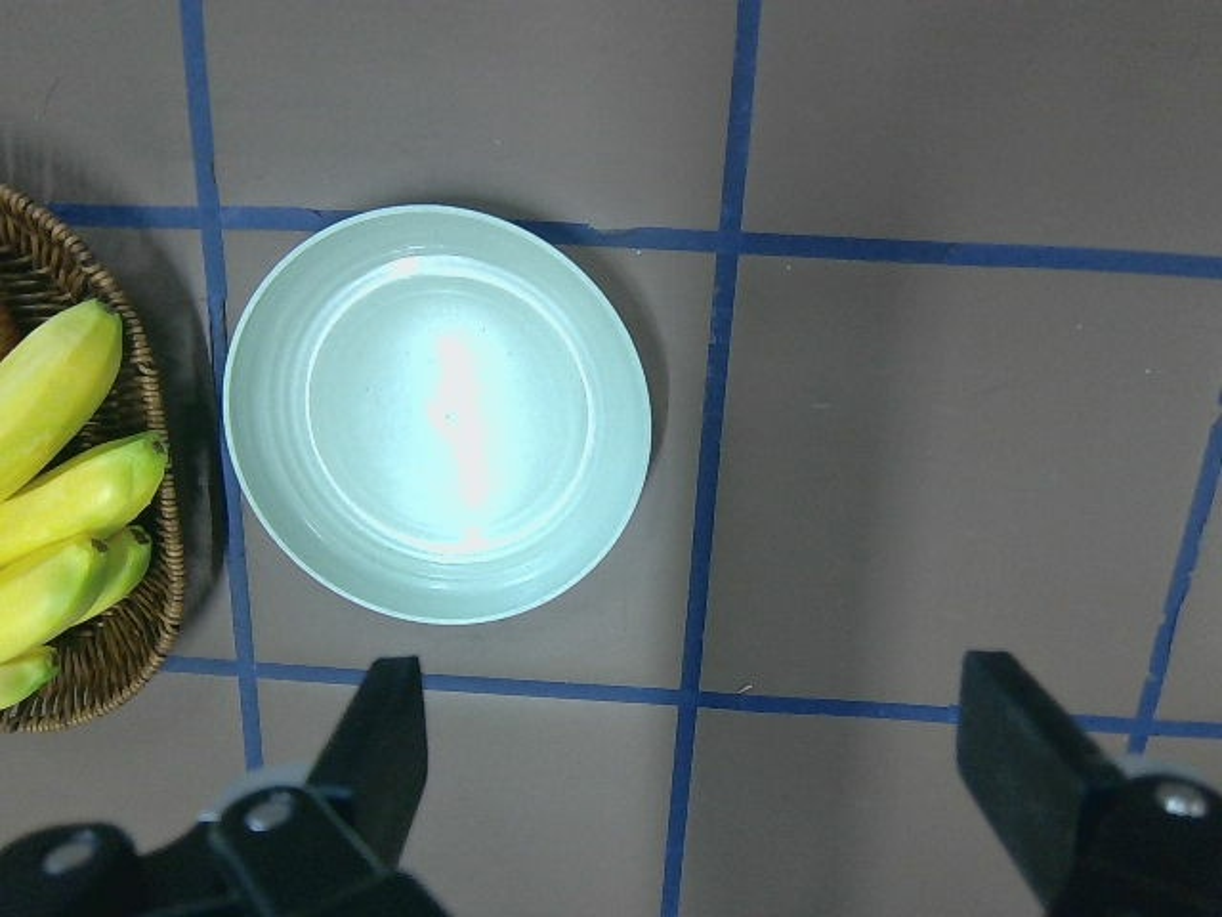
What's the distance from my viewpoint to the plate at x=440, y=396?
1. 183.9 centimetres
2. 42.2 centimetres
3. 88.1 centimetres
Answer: 2.
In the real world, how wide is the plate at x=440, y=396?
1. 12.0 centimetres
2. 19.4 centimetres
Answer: 2.
